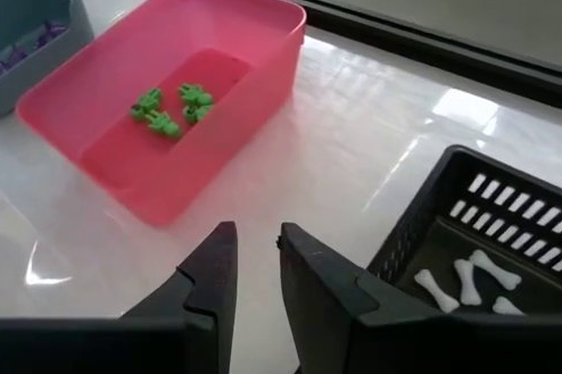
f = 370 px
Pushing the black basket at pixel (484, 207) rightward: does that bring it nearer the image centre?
No
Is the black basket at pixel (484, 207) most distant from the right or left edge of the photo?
Left
